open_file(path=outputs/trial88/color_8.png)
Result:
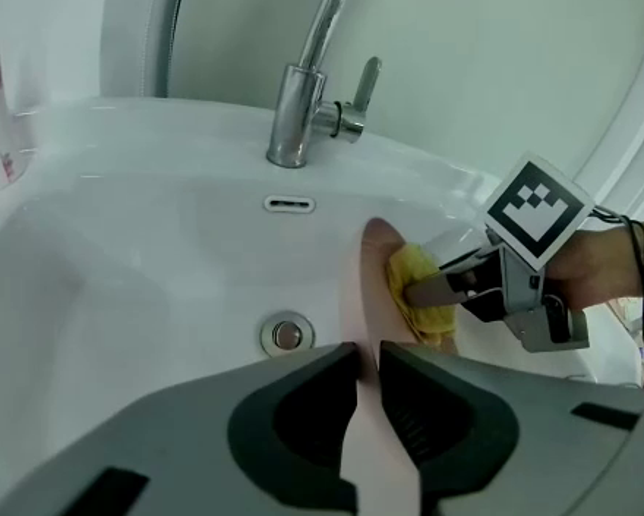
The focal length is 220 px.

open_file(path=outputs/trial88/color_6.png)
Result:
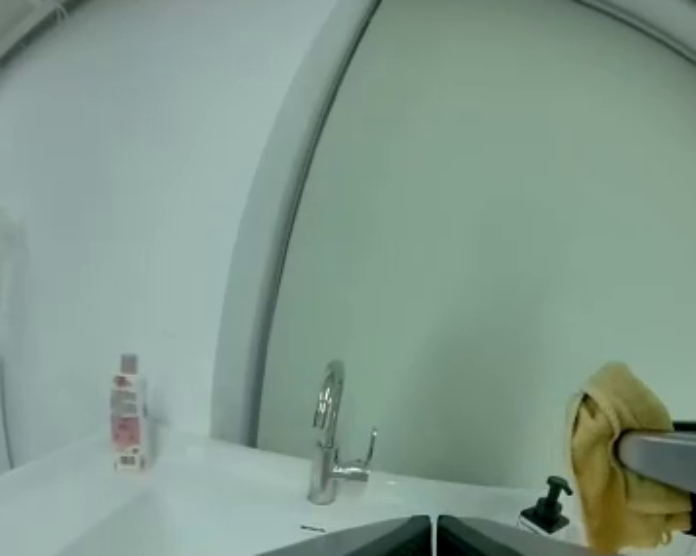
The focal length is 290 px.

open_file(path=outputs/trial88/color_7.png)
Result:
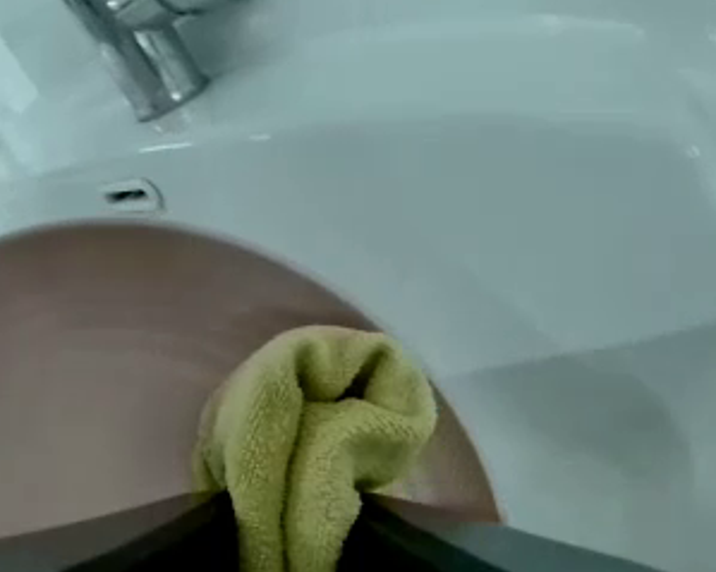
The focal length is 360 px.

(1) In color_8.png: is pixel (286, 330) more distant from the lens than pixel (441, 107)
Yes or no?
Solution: no
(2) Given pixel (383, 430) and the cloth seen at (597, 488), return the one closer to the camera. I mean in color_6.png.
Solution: cloth seen at (597, 488)
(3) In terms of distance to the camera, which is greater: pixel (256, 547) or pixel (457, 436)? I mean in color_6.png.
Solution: pixel (457, 436)
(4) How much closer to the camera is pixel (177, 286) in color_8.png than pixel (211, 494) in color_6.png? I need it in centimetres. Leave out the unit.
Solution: 15.5
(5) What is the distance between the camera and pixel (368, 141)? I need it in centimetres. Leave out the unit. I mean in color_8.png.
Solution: 29.0
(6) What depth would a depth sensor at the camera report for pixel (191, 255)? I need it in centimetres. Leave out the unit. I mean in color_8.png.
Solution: 24.2
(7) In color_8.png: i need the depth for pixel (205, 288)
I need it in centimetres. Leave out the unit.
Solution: 25.9
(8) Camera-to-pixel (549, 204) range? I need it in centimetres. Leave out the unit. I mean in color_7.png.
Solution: 9.2
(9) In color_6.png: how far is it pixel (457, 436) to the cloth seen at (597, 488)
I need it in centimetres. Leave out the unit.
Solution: 54.3
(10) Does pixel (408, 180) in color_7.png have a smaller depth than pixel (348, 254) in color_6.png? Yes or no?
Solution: yes
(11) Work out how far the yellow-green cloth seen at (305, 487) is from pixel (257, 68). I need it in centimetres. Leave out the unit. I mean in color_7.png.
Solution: 19.3
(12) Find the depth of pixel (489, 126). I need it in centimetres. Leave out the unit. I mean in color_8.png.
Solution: 41.4
